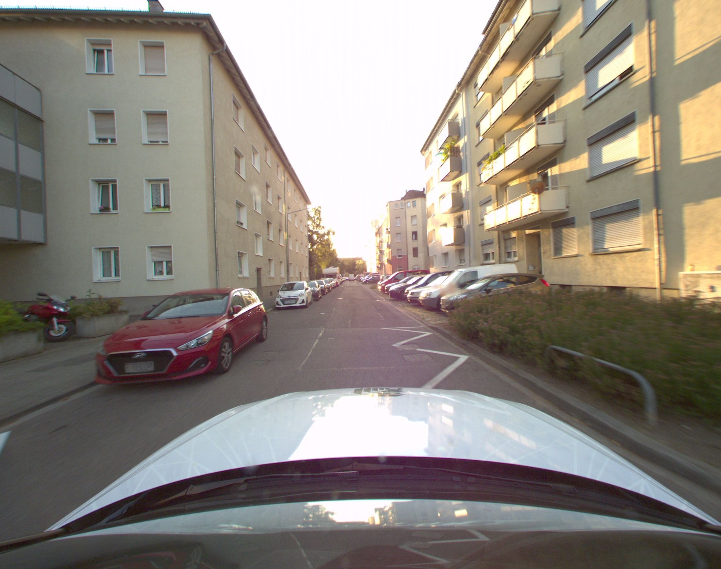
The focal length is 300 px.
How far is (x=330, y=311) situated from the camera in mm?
14320

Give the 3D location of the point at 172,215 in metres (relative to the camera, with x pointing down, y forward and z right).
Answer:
(-3.16, 14.29, -8.69)

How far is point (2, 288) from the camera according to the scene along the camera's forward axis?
14.2 metres

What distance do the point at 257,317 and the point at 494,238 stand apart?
1643 centimetres

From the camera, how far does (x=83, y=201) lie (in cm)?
1414

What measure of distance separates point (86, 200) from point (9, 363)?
10880 millimetres

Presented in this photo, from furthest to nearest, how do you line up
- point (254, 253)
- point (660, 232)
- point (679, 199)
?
point (254, 253)
point (660, 232)
point (679, 199)

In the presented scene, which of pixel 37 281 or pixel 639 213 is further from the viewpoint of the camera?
pixel 37 281

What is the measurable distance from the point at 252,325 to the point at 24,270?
1455 centimetres

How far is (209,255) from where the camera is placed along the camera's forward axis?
47.4 feet

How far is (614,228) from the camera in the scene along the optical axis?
33.7 ft

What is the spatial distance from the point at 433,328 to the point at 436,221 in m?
24.0

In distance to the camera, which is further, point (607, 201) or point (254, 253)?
point (254, 253)

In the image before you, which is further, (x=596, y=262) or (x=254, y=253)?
(x=254, y=253)

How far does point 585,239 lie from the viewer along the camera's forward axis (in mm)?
11495

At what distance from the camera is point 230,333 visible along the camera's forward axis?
5656mm

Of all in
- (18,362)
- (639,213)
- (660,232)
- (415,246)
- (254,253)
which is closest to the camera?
(18,362)

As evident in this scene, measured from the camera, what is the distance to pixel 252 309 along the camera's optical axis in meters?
7.22

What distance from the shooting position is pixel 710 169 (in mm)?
7245

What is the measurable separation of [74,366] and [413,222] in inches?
2433

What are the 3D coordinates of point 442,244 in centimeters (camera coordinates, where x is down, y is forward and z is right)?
(-386, 2940, 819)

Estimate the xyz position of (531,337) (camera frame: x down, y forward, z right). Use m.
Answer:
(0.80, 4.55, 2.63)

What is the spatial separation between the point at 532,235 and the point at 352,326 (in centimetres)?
1160
